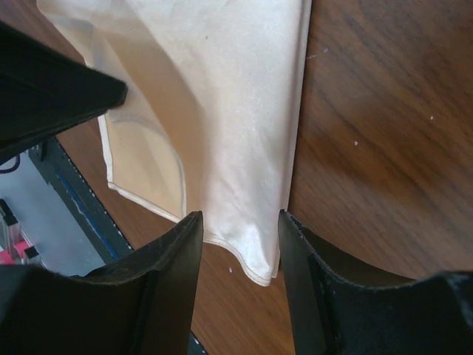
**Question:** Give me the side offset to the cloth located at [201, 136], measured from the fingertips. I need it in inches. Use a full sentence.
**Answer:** To line the gripper up with the cloth located at [201, 136], it needs to move 1.2in to the left.

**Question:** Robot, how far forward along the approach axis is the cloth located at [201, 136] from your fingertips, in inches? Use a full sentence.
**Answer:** Along where the gripper points, the separation between its tips and the cloth located at [201, 136] is 3.7in.

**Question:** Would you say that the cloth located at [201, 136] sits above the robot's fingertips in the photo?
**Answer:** Yes.

